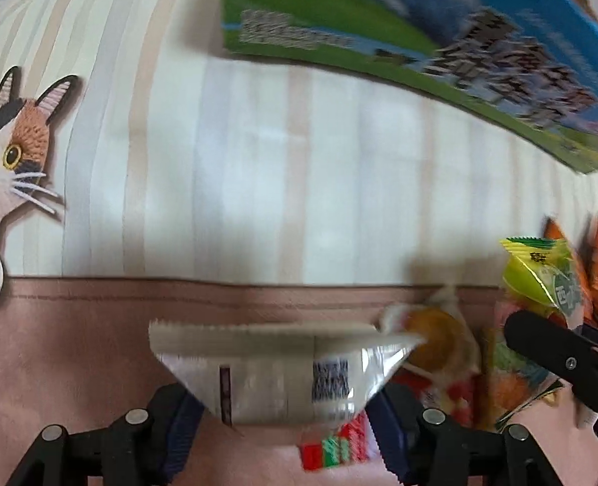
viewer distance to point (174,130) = 0.14 m
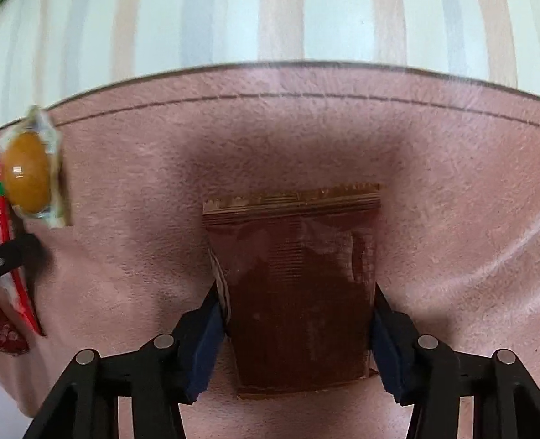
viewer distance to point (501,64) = 0.07 m
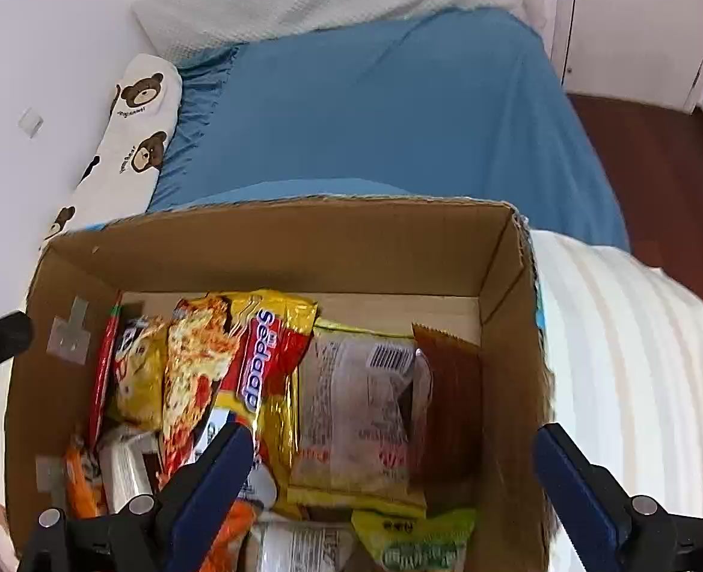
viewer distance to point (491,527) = 0.15 m
